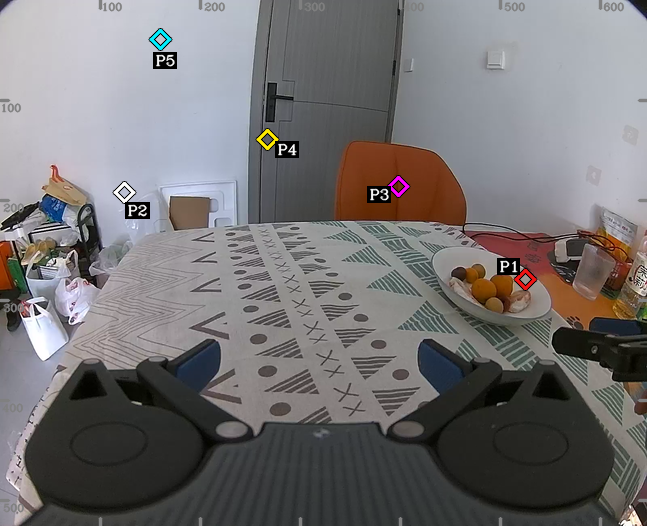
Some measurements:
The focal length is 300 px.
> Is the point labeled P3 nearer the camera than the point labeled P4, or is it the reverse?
point labeled P3
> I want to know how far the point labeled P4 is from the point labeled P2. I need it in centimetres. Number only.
91.3
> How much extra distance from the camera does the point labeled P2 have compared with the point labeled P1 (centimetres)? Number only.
104.3
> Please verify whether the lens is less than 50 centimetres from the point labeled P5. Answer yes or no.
no
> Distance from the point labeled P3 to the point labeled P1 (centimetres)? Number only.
59.0
